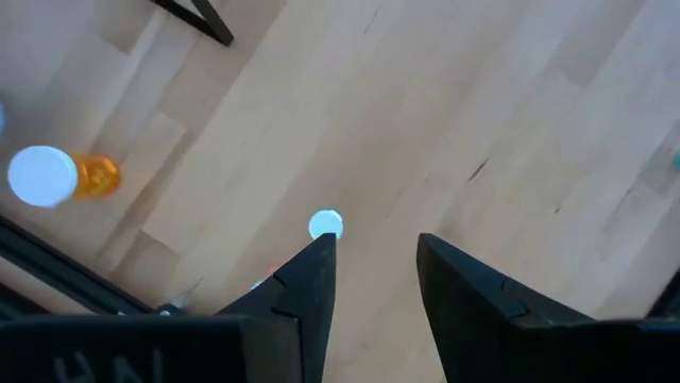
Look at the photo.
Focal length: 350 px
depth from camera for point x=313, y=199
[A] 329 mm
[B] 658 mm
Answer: [A]
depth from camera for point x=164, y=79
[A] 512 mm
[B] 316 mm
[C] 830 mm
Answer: [B]
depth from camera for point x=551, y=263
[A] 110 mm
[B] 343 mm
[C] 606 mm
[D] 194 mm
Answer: [B]
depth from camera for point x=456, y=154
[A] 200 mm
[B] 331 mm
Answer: [B]
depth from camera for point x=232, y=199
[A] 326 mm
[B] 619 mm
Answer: [A]
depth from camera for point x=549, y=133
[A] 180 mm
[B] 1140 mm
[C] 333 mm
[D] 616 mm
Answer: [C]
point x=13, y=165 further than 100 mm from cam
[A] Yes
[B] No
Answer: [A]
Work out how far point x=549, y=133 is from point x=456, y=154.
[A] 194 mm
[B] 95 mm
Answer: [B]
